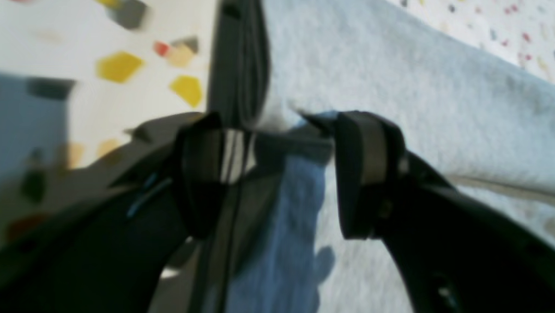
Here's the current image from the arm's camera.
Query: If I'm looking through this camera, how far away is point column 508, row 57? Reply in plain English.
Result: Point column 508, row 57 appears at a camera distance of 0.23 m.
Query: Distance to point column 539, row 63 exceeds distance to point column 471, row 17 by how much? Reply in plain English.
Result: Subtracting the depth of point column 471, row 17 from that of point column 539, row 63 gives 0.03 m.
Query: the depth at point column 96, row 42? Reply in plain English.
Result: Point column 96, row 42 appears at a camera distance of 0.11 m.
Query: how far away is point column 181, row 265 from the camera in this shot
Reply in plain English.
Result: Measured from the camera, point column 181, row 265 is 0.10 m away.
